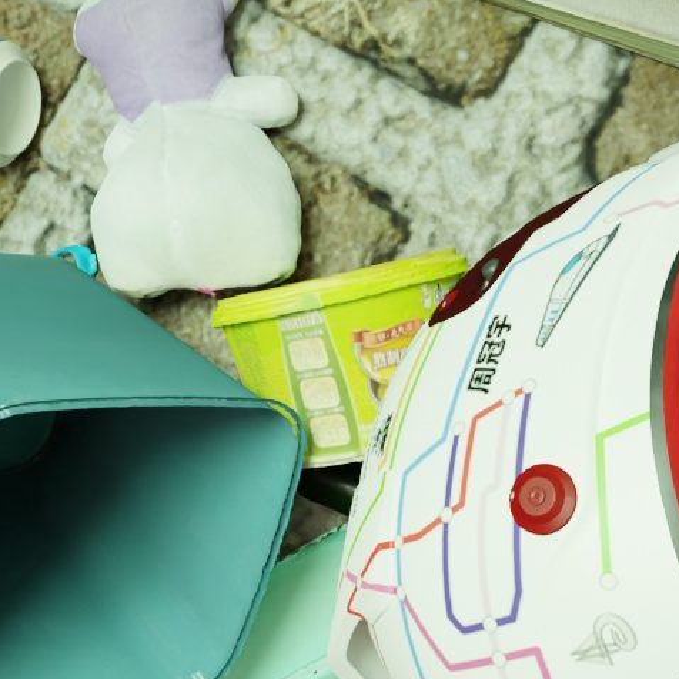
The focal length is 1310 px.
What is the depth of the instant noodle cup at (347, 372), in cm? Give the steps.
Edge pixels: (212, 325), (467, 269)
Real size: about 14.4 cm
Size in the image = sqrt((467 - 212)^2 + (325 - 269)^2) = 261 px
Distance from the camera = focal length * real size / size in the image = 1310 * 14.4 / 261 = 72.3 cm
